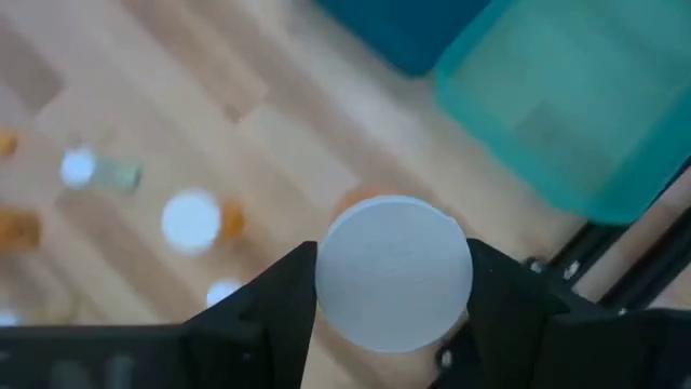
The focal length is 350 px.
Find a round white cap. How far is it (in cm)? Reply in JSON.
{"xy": [394, 265], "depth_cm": 9.5}
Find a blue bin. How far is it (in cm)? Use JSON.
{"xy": [565, 84], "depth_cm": 32.7}
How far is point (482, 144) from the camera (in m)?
0.326
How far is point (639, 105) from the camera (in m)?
0.323
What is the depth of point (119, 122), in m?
0.335
